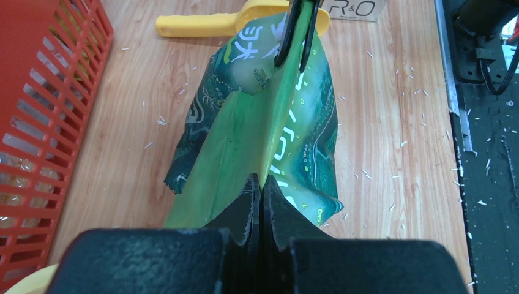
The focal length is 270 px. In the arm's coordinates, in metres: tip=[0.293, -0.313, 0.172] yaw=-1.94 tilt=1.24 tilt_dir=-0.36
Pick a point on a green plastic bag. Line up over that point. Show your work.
Green plastic bag: pixel (264, 134)
Spot straight below the gripper: (261, 180)
Error right in the picture ≈ 0.001 m
Error up in the picture ≈ 0.023 m
Picture right, in the arm's axes = (cos(yaw), sin(yaw)) = (cos(-1.94), sin(-1.94)) = (-0.361, -0.933)
Picture up, in the arm's axes = (-sin(yaw), cos(yaw)) = (0.933, -0.361)
Move = error right * picture right + error up * picture up = 0.001 * (-0.361, -0.933) + 0.023 * (0.933, -0.361) = (0.021, -0.009) m
New position = tip + move = (0.293, -0.313) + (0.021, -0.009) = (0.314, -0.322) m
Length of the move = sqrt(0.021^2 + (-0.009)^2) = 0.023 m
Lined up to begin with (within 0.02 m)? 0.023 >= 0.02, so no
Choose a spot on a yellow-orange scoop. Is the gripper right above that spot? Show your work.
Yellow-orange scoop: pixel (215, 24)
Spot straight below the gripper: (261, 180)
Error right in the picture ≈ -0.067 m
Error up in the picture ≈ 0.236 m
Picture right, in the arm's axes = (cos(yaw), sin(yaw)) = (cos(-1.94), sin(-1.94)) = (-0.361, -0.933)
Picture up, in the arm's axes = (-sin(yaw), cos(yaw)) = (0.933, -0.361)
Move = error right * picture right + error up * picture up = -0.067 * (-0.361, -0.933) + 0.236 * (0.933, -0.361) = (0.244, -0.023) m
New position = tip + move = (0.293, -0.313) + (0.244, -0.023) = (0.537, -0.336) m
Length of the move = sqrt(0.244^2 + (-0.023)^2) = 0.245 m
Lined up (within 0.02 m)? 0.245 >= 0.02, so no
